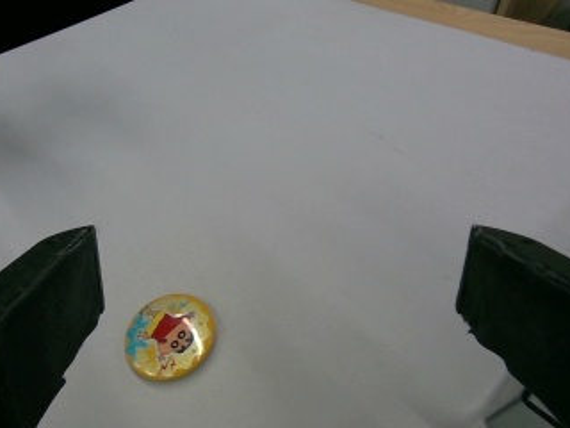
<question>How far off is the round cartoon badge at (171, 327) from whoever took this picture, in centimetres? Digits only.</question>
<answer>18.5</answer>
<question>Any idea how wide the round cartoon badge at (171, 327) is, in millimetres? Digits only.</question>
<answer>43</answer>
